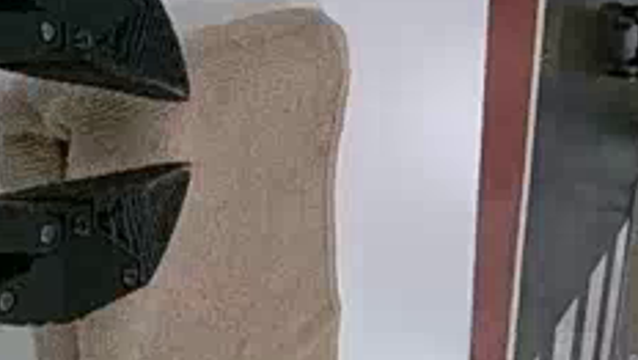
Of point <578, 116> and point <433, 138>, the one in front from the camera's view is point <433, 138>.
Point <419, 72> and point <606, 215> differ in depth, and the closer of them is point <419, 72>.
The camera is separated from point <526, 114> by 3.03m.
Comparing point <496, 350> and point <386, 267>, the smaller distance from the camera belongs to point <386, 267>.
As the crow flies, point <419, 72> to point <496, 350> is 3.28m.
